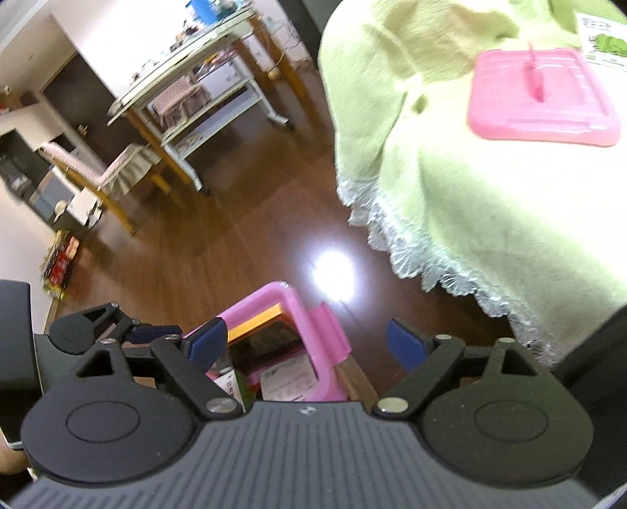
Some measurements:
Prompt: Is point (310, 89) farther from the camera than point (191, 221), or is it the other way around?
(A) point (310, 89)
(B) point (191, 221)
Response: A

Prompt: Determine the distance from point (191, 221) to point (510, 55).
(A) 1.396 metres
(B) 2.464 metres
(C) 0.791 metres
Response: A

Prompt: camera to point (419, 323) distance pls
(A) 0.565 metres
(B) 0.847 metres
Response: A

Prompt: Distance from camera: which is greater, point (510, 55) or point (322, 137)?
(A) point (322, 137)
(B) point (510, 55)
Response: A

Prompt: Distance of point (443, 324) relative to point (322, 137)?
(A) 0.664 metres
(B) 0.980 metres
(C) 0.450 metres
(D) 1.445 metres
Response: B

